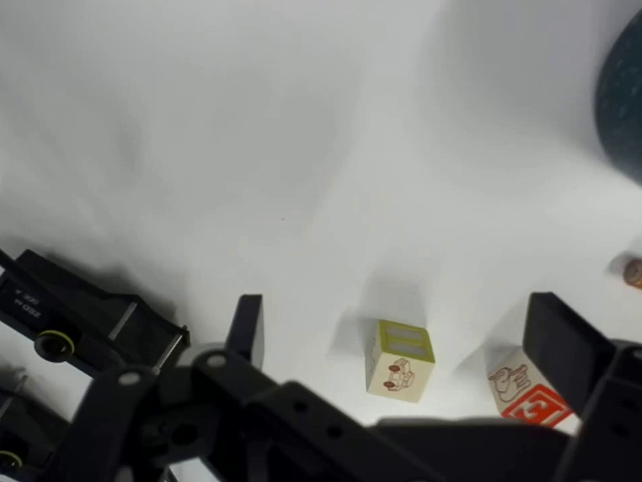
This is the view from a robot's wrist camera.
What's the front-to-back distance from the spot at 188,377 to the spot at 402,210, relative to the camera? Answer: Just about 14.1 cm.
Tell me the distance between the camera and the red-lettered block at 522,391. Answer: The camera is 26.6 cm from the red-lettered block at 522,391.
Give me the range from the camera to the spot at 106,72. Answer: Its depth is about 22.6 cm.
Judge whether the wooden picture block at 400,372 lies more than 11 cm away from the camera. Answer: yes
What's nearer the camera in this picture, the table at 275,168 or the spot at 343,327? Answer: The table at 275,168 is closer to the camera.
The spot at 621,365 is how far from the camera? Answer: I'd say 11.5 cm.
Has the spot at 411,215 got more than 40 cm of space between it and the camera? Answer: no
